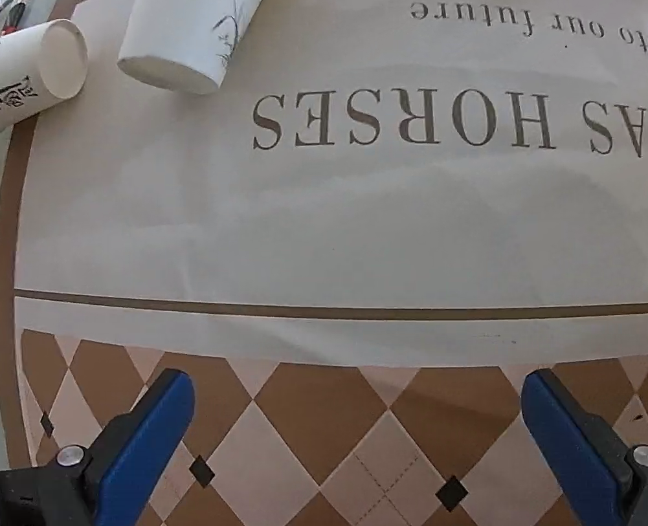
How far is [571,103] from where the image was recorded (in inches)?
6.06

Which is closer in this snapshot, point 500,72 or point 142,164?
point 500,72

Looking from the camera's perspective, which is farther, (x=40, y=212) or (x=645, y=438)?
(x=40, y=212)

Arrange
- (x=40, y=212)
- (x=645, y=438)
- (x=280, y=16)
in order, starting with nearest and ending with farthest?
1. (x=645, y=438)
2. (x=280, y=16)
3. (x=40, y=212)

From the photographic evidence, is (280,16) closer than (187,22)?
No

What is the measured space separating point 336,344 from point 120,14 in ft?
0.848

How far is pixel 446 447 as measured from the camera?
15.5cm

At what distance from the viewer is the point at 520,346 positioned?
0.152 m

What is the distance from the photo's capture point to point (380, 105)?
0.171 m

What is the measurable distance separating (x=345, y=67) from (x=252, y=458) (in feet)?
0.629

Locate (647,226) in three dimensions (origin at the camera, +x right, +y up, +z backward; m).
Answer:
(0.154, 0.017, -0.143)

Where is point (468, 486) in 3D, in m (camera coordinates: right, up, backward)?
(0.063, -0.102, -0.151)

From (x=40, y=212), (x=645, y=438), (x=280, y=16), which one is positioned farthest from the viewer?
(x=40, y=212)

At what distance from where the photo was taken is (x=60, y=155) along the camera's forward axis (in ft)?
0.681

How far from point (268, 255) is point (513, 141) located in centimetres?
12.2

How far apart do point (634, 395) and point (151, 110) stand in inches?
11.45

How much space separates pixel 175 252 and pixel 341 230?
8.2 cm

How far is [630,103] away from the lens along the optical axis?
0.483ft

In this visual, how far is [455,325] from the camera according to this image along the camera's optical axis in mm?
158

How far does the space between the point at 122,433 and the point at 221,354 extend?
0.311ft

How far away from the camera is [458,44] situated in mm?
167

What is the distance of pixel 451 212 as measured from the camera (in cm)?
16.2

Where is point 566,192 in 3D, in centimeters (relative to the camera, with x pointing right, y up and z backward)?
(10.8, 3.2, -15.3)
